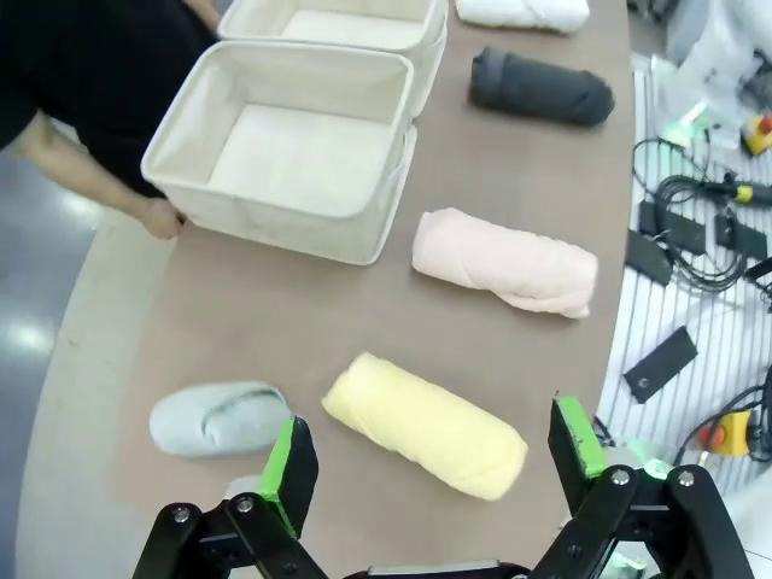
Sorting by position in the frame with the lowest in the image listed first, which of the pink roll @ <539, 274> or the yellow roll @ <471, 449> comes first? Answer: the yellow roll
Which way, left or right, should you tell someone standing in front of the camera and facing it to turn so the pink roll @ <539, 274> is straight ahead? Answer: left
